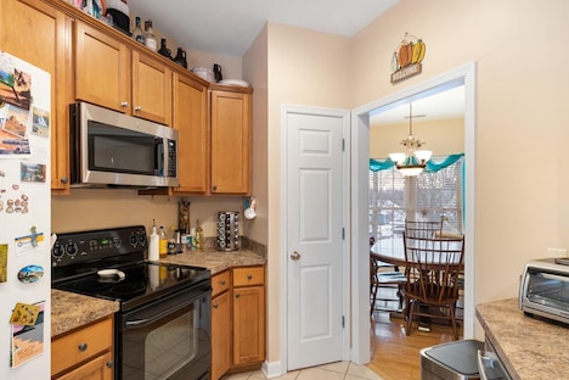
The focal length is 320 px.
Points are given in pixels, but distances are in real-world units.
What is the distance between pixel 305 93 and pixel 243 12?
741 millimetres

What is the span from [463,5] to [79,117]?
2116 mm

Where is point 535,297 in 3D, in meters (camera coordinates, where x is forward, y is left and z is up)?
(1.24, -0.89, -0.39)

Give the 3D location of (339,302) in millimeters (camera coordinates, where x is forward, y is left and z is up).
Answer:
(2676, -440, -943)

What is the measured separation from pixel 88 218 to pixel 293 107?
168 cm

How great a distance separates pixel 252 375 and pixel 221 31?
2.76 meters

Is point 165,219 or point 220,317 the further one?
point 165,219

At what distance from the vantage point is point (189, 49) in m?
2.90

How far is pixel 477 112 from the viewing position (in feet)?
5.91

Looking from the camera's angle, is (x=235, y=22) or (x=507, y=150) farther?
(x=235, y=22)

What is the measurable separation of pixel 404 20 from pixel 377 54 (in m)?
0.28

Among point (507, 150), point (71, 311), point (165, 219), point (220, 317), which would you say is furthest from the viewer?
point (165, 219)

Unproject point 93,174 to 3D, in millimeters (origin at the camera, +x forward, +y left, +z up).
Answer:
(1529, 988, 77)

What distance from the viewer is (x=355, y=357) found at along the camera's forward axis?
8.77ft

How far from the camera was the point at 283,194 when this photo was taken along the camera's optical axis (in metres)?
2.48

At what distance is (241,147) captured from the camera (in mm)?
2681

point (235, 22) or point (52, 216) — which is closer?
point (52, 216)

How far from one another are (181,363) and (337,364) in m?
1.43

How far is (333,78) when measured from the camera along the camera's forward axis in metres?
2.73

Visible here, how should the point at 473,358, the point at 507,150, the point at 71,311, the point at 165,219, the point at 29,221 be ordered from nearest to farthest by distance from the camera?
the point at 29,221 < the point at 71,311 < the point at 473,358 < the point at 507,150 < the point at 165,219

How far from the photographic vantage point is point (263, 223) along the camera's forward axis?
2.52m

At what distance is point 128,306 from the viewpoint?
1364mm

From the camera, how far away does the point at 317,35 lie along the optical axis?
2.68m
